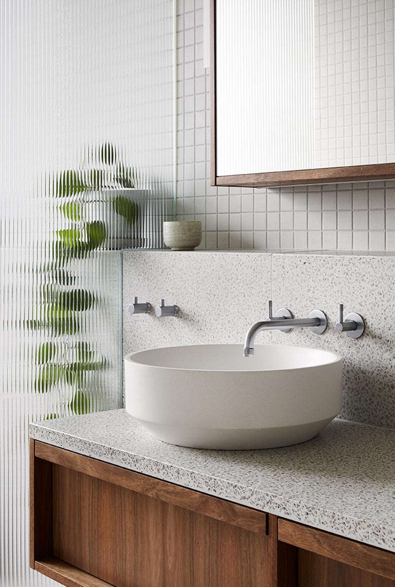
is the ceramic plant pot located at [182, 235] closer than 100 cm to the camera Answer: no
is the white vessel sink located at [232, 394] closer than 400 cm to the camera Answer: yes
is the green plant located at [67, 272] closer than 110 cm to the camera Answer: no
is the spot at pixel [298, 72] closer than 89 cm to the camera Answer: no
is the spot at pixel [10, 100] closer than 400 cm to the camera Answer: yes
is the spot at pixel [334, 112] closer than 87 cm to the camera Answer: no
